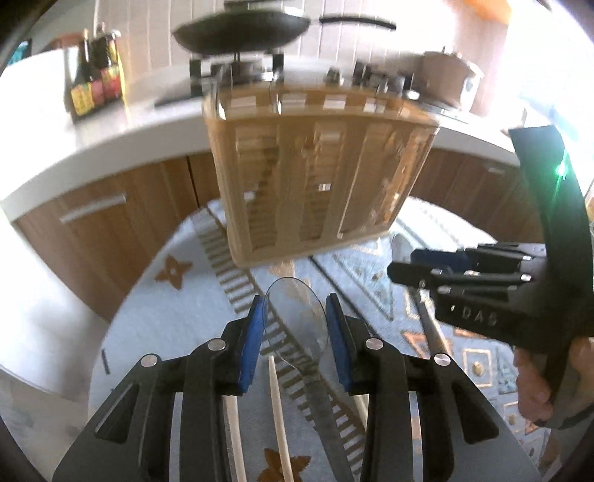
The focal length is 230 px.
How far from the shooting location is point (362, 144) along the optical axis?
14.2 centimetres

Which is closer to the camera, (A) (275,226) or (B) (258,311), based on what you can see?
(B) (258,311)

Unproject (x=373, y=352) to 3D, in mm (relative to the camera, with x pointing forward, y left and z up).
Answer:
(71, -27, -37)

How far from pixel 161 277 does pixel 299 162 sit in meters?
0.171

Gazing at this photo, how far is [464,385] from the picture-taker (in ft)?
0.154

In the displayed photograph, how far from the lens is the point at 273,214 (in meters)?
0.174

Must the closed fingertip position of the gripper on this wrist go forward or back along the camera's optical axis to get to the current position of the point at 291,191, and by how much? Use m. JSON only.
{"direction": "forward", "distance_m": 0.030}

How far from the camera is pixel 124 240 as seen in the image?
305 mm

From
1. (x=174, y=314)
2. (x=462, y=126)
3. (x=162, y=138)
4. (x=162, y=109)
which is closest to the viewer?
(x=174, y=314)

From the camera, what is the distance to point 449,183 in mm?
462

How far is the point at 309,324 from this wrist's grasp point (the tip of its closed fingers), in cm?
6.1

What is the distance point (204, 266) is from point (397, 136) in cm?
20.5

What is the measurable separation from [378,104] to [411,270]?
0.161 m

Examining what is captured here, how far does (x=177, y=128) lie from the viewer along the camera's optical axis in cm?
20.9

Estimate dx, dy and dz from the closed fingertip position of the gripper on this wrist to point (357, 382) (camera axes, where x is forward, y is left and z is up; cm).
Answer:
(-6.9, -2.0, -0.9)

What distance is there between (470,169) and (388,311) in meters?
0.510

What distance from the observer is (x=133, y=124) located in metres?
0.200

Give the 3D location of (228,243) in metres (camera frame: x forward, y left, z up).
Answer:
(0.231, 0.072, 0.002)

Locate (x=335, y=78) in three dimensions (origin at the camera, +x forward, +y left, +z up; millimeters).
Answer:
(330, -70, 306)

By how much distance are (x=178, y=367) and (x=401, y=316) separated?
0.191 meters

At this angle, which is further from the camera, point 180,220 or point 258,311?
point 180,220

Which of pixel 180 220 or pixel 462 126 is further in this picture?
pixel 462 126

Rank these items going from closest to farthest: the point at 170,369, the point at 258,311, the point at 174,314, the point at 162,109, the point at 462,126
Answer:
the point at 170,369 < the point at 258,311 < the point at 174,314 < the point at 162,109 < the point at 462,126

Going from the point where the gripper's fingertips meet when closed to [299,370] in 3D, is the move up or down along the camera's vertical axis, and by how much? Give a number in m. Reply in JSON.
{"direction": "down", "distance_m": 0.062}

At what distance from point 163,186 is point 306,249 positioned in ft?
0.722

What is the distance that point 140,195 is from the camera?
26.4 cm

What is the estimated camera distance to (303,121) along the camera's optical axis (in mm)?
117
